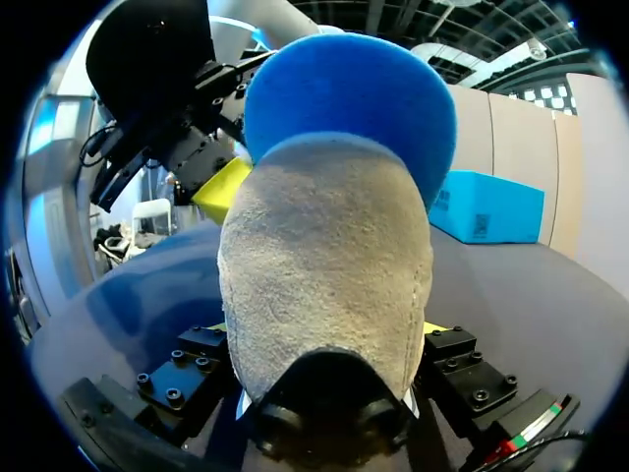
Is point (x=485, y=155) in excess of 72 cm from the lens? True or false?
true
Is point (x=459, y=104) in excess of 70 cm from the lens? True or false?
true
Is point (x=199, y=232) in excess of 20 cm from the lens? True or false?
true
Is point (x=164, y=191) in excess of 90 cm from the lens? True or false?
true
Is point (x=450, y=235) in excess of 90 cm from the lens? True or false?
false
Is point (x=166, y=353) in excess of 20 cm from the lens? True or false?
false
